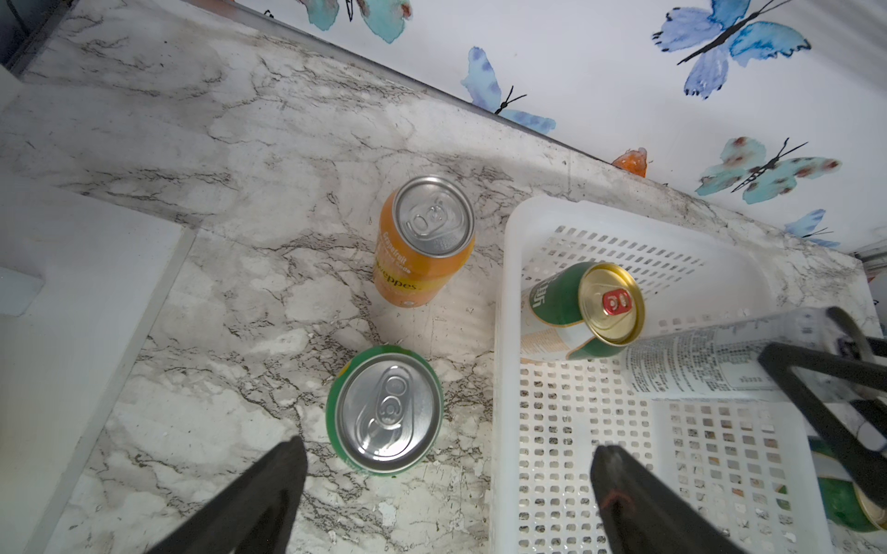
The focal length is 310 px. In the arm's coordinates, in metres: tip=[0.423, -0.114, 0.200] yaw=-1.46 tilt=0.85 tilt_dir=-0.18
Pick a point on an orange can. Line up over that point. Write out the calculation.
Orange can: pixel (422, 239)
Going straight down, the gripper lands at: (406, 433)
Gap right in the picture ≈ 0.005 m
Gap up in the picture ≈ 0.101 m
Picture right, in the arm's axes = (cos(yaw), sin(yaw)) = (cos(-1.46), sin(-1.46)) = (0.111, -0.994)
Picture up, in the arm's axes = (-sin(yaw), cos(yaw)) = (0.994, 0.111)
Move = gap right × picture right + gap up × picture up = 0.005 × (0.111, -0.994) + 0.101 × (0.994, 0.111) = (0.101, 0.006) m
Goal = tip + move = (0.423, -0.114) + (0.101, 0.006) = (0.524, -0.108) m
Length of the move = √(0.101² + 0.006²) = 0.101 m
Lined up before moving (within 0.02 m)? 0.101 ≥ 0.02, so no
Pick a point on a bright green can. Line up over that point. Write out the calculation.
Bright green can: pixel (384, 409)
Going straight down, the gripper lands at: (406, 433)
Gap right in the picture ≈ -0.012 m
Gap up in the picture ≈ 0.011 m
Picture right, in the arm's axes = (cos(yaw), sin(yaw)) = (cos(-1.46), sin(-1.46)) = (0.111, -0.994)
Picture up, in the arm's axes = (-sin(yaw), cos(yaw)) = (0.994, 0.111)
Move = gap right × picture right + gap up × picture up = -0.012 × (0.111, -0.994) + 0.011 × (0.994, 0.111) = (0.010, 0.013) m
Goal = tip + move = (0.423, -0.114) + (0.010, 0.013) = (0.433, -0.101) m
Length of the move = √(0.010² + 0.013²) = 0.016 m
Lined up before moving (within 0.02 m)? 0.016 < 0.02, so yes
